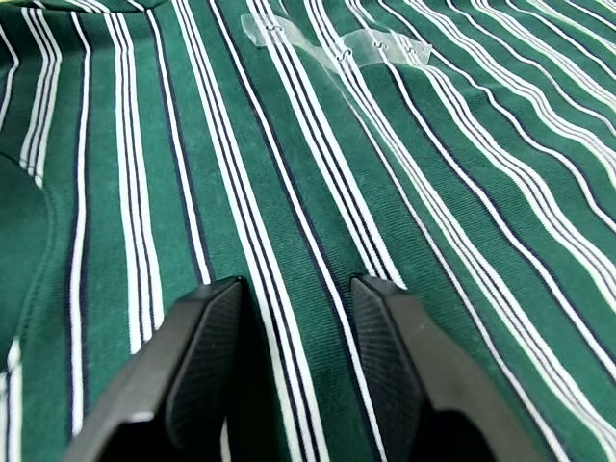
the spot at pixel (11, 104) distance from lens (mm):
136
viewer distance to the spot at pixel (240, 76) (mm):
149
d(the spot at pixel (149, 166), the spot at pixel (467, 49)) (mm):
195
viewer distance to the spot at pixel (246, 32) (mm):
167
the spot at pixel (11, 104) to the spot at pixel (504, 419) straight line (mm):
220
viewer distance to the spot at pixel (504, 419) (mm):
53
